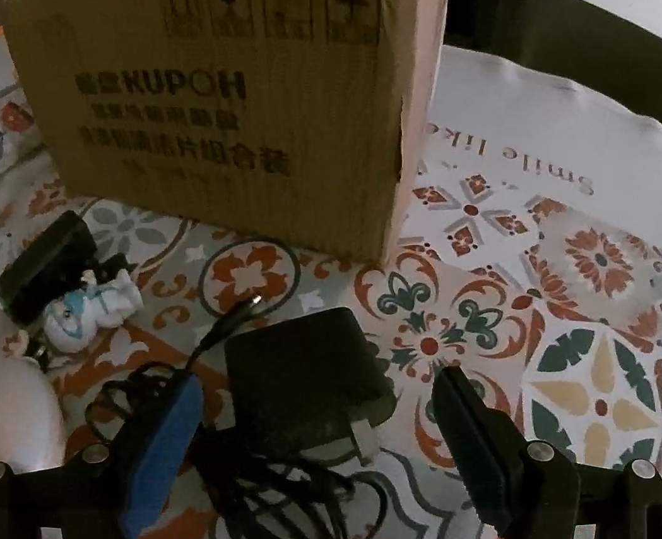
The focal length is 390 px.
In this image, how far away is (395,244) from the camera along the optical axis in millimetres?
193

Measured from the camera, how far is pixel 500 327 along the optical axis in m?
0.169

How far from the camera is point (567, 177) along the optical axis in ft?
0.821

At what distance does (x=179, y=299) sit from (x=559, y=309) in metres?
0.190

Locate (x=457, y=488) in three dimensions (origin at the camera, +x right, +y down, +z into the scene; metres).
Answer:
(0.048, 0.081, 0.123)

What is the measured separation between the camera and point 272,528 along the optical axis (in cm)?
11.2

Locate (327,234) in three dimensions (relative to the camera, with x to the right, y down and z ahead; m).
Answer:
(-0.002, -0.016, 0.182)

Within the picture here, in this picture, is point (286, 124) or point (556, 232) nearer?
point (286, 124)

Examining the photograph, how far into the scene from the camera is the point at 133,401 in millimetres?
141

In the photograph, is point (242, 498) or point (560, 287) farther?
point (560, 287)

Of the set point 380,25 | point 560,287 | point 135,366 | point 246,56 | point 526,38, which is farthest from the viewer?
point 526,38

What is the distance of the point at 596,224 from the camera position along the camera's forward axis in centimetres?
21.8

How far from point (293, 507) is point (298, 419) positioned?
3.8cm

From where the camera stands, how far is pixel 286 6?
10.3 centimetres

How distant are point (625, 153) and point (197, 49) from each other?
1.235 feet

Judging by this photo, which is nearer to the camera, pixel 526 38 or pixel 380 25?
pixel 380 25

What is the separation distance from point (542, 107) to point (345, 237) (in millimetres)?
296

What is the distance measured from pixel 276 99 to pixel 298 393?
4.06 inches

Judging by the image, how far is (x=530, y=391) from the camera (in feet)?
0.484

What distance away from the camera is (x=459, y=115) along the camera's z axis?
0.300 meters

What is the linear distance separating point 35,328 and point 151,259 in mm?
77

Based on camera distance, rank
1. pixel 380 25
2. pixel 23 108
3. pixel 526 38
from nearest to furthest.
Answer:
1. pixel 380 25
2. pixel 23 108
3. pixel 526 38

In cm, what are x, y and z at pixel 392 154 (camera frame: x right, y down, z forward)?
(2.3, -4.2, 13.6)
